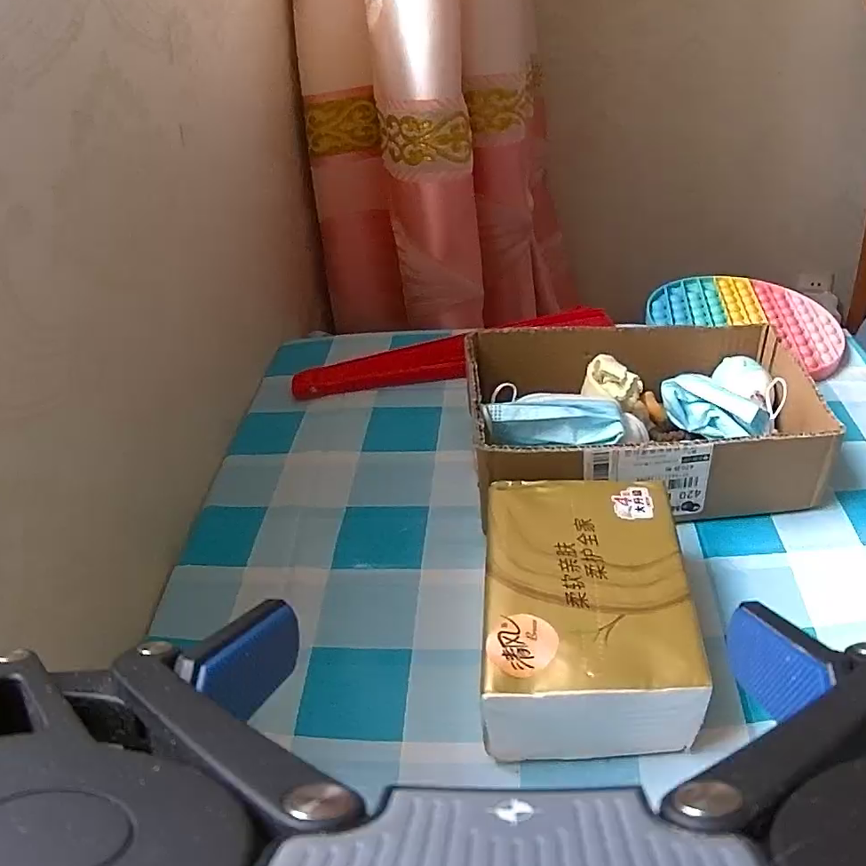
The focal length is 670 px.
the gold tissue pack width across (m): 0.090
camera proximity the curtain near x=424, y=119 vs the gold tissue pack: gold tissue pack
